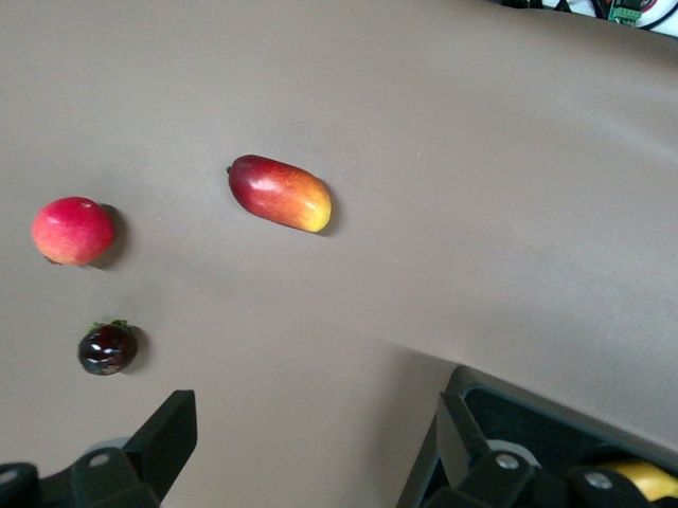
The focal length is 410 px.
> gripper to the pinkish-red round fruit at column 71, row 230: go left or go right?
left
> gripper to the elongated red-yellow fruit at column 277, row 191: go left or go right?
left
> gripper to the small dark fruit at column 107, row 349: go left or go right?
left
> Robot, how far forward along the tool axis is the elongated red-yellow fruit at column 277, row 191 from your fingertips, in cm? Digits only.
27.1
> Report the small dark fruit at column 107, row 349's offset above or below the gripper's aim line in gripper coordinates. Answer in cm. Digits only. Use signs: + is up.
-6.8
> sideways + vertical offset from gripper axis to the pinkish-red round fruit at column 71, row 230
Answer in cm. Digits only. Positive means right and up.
-28.8, 6.8
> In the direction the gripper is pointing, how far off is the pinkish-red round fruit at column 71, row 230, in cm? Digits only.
29.0
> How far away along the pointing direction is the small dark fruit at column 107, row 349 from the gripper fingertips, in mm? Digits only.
294
